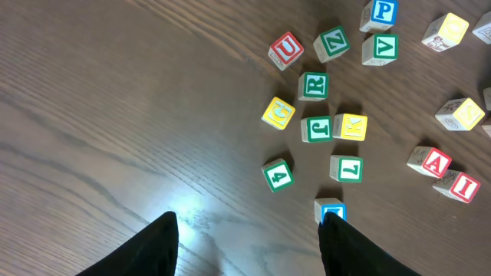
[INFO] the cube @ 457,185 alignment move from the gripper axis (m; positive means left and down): (-0.260, 0.114)
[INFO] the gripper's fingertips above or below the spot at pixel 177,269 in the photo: above
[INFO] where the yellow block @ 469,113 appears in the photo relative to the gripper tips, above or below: above
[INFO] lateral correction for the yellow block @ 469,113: right
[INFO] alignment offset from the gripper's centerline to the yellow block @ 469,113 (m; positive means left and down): (-0.274, 0.034)
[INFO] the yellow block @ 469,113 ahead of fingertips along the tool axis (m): 0.215
